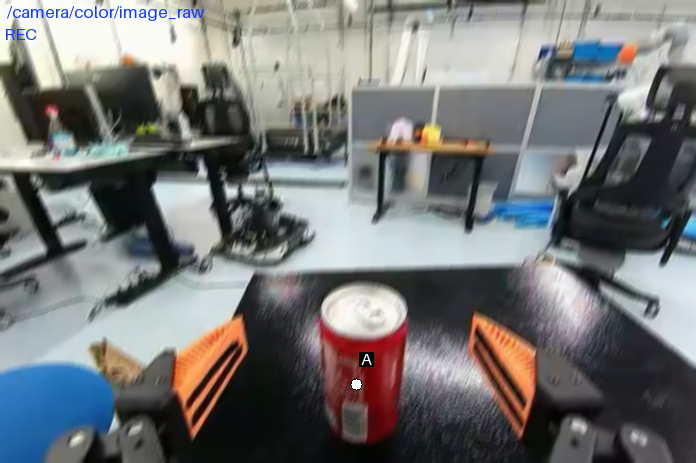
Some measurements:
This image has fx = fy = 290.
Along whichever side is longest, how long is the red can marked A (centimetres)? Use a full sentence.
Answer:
Taking its longest dimension, the red can marked A measures about 11.3 cm.
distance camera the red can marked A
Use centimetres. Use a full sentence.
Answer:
The red can marked A has a depth from the camera of 18.1 cm.
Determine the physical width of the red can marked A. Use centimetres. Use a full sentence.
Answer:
The real-world width of the red can marked A is close to 5.2 cm.
